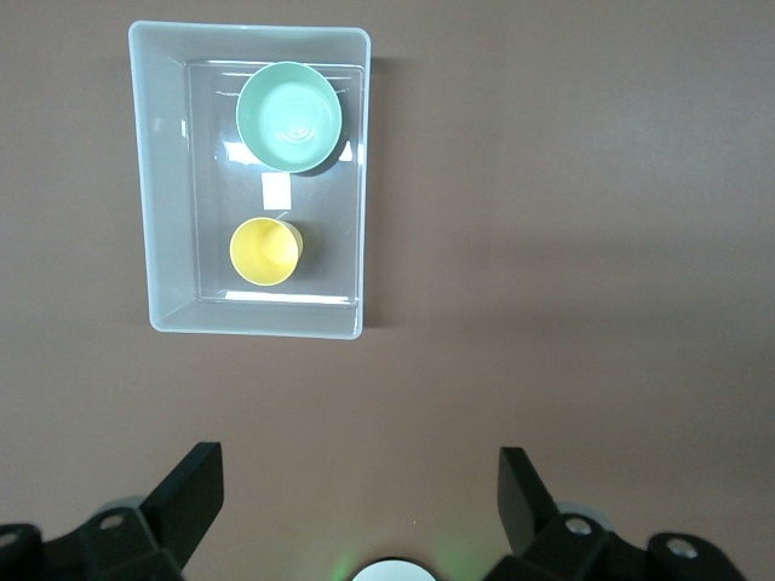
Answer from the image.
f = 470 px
The distance from the camera to the cup at pixel (264, 248) is 56.0 cm.
The end effector points straight at the cup at pixel (264, 248) after shifting 14.2 cm left and 8.3 cm up.
